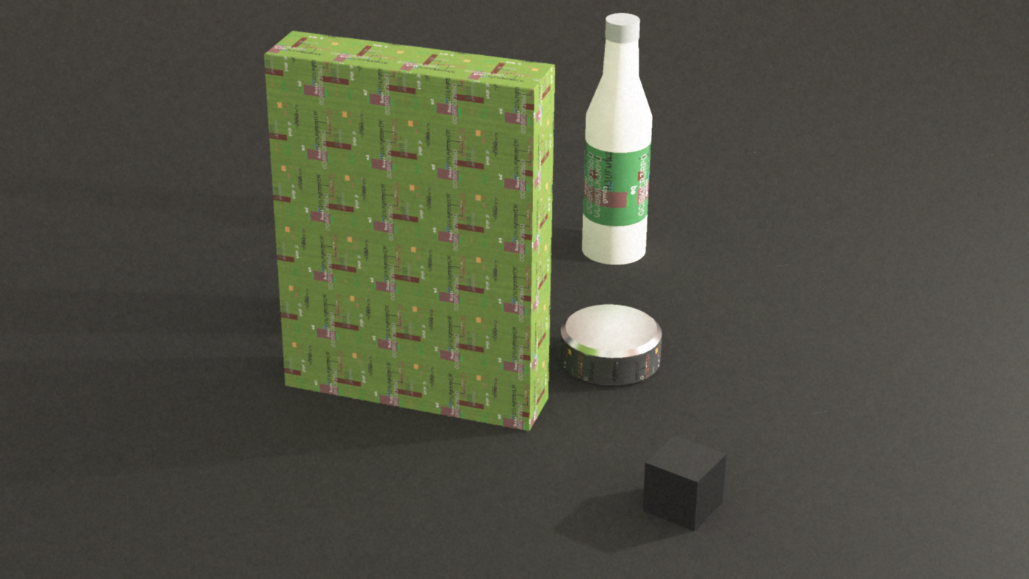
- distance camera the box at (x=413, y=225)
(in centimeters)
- 137 centimeters.
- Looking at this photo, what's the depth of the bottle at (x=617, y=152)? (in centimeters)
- 161 centimeters.
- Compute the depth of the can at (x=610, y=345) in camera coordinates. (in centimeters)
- 147 centimeters.
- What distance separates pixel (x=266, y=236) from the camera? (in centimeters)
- 171 centimeters.
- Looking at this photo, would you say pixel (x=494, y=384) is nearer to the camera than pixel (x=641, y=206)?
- Yes.
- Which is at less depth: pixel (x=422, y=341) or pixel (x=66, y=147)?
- Pixel (x=422, y=341).
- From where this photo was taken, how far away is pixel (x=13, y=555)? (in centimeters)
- 128 centimeters.
